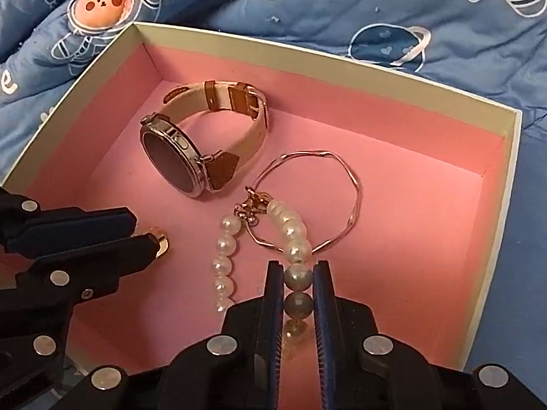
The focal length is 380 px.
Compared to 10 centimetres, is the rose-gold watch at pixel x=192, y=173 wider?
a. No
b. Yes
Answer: a. No
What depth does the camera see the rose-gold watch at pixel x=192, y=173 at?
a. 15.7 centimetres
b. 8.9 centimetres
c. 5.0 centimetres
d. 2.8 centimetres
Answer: a. 15.7 centimetres
